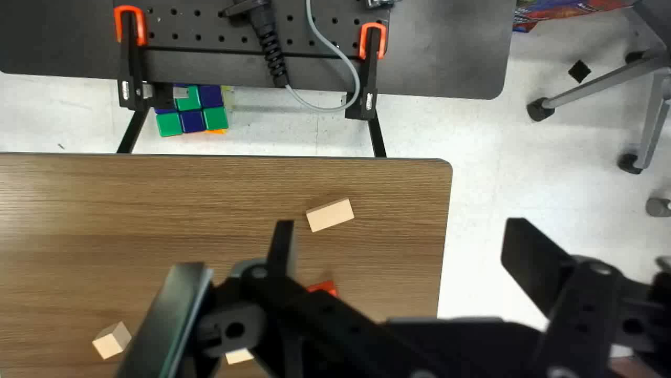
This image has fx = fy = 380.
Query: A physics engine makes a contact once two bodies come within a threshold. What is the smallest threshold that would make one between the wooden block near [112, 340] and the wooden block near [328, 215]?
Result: 29.7cm
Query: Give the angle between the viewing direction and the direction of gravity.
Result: 16 degrees
